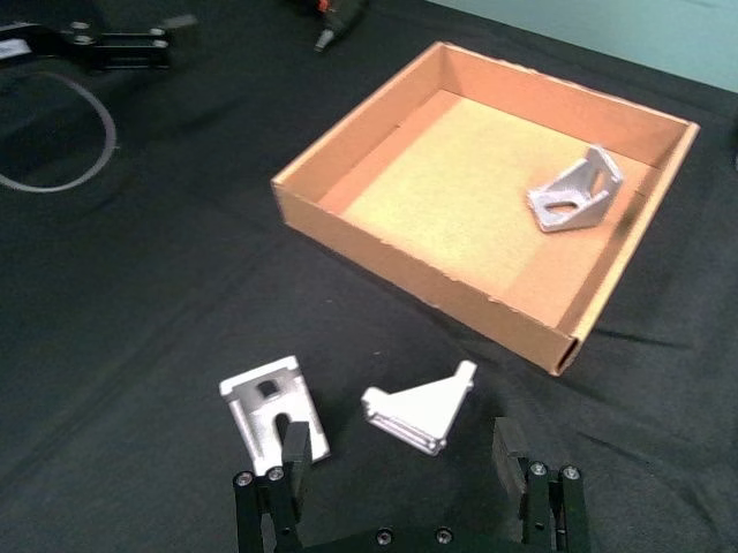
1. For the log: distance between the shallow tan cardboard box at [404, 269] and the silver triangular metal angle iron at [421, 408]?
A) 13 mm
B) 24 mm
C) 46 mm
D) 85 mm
D
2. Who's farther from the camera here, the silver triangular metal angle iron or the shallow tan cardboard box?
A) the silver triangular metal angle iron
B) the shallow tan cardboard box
B
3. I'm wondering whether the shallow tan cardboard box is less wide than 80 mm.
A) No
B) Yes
A
